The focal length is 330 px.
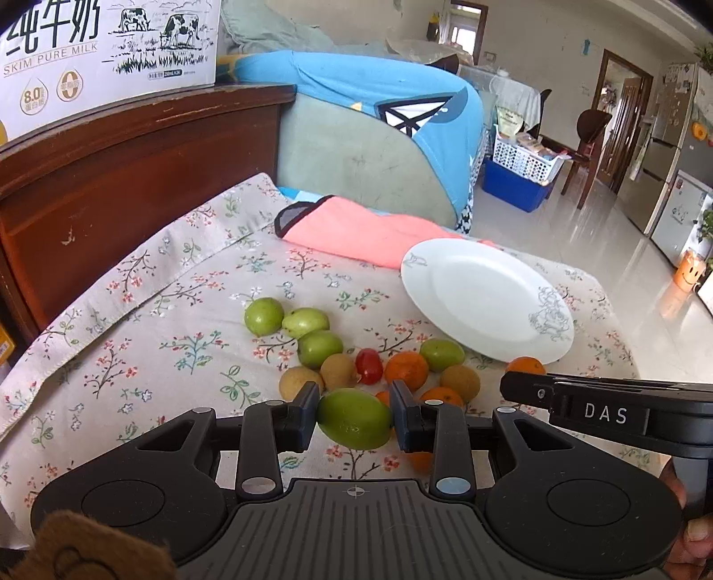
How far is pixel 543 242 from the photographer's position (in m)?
1.382

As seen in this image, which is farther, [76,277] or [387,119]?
[387,119]

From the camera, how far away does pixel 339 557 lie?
42 millimetres

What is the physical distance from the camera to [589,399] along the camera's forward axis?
0.109m

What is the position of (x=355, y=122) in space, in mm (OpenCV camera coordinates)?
(-3, -286, 456)

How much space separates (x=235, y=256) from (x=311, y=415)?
0.923ft

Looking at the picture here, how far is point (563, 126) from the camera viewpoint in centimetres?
331.2

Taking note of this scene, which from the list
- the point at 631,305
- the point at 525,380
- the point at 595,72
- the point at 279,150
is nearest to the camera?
the point at 525,380

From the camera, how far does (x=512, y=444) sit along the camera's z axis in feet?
0.238

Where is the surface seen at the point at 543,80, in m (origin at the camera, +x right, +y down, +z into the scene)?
(2.485, -3.055, 3.153)

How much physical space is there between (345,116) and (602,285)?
1.334 m

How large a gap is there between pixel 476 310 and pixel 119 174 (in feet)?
1.254

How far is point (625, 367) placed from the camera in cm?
29.8

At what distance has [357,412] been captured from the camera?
0.126 metres

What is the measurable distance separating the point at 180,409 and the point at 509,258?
405mm

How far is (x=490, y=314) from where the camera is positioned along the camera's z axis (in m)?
0.325

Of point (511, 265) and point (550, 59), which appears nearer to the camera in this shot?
point (511, 265)

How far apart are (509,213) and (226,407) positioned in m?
1.734

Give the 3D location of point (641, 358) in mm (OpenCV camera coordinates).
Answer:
(998, 172, 843)

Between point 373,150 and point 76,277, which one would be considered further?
point 373,150

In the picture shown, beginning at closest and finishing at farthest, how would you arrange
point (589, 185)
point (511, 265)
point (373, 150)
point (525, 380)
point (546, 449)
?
point (546, 449) → point (525, 380) → point (511, 265) → point (373, 150) → point (589, 185)

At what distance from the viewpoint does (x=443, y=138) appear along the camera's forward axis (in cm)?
42.7

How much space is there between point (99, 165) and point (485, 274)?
433 millimetres
